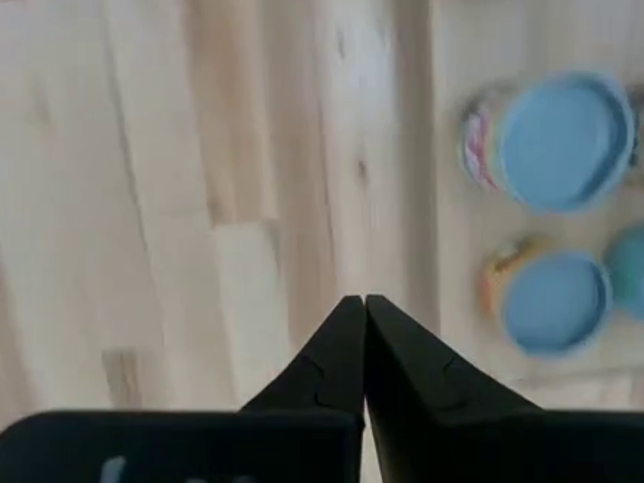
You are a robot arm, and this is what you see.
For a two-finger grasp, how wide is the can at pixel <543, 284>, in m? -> 0.070
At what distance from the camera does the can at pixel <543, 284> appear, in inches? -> 10.4
